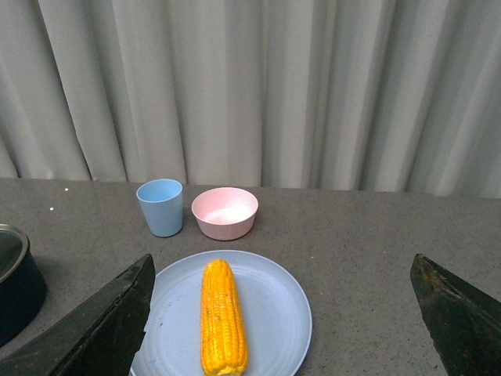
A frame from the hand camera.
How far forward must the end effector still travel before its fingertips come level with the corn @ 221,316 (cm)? 16.0 cm
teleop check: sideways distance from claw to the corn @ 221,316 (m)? Left by 0.041 m
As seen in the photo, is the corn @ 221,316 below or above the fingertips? Below
